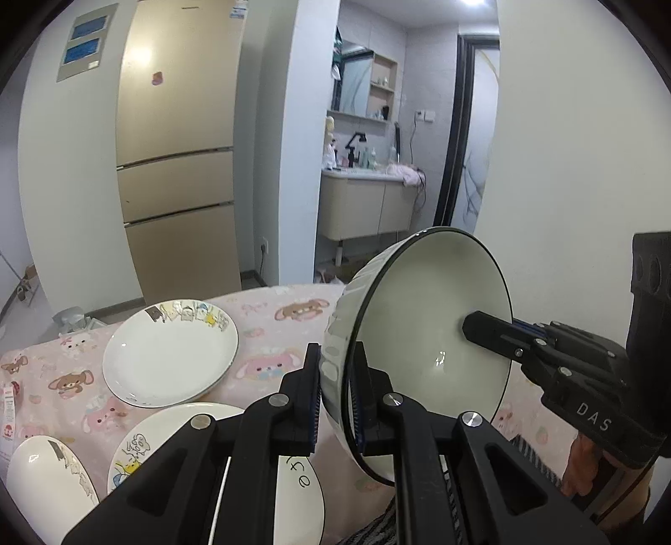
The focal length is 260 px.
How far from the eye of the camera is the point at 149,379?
25.7cm

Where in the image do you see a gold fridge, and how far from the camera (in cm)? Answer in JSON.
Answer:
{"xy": [176, 146], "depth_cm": 78.4}

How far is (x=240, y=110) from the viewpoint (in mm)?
1258

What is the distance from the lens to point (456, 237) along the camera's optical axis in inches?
4.74

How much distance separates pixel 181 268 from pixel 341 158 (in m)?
1.340

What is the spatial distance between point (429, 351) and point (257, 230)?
1.670 meters

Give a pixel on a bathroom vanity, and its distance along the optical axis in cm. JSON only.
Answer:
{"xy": [365, 201], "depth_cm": 156.6}

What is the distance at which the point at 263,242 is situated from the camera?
1590 millimetres

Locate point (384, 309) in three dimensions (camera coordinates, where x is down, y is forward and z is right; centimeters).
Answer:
(1.4, 13.3, 2.6)

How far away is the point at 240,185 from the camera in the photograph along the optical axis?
60.04 inches

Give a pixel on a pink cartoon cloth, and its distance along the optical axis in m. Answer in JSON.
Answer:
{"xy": [273, 335], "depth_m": 0.370}

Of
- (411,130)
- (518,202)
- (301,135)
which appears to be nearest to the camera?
(518,202)

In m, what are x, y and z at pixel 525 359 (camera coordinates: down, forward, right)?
(0.040, 0.104, 0.100)

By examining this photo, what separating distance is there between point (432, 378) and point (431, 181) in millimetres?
2004

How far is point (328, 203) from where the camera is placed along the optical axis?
150.6cm

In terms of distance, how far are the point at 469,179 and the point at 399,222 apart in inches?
25.57

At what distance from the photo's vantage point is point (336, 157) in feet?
5.600

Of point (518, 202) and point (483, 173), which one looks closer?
point (518, 202)

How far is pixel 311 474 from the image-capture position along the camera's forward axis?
175mm

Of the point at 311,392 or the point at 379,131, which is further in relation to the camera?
the point at 379,131
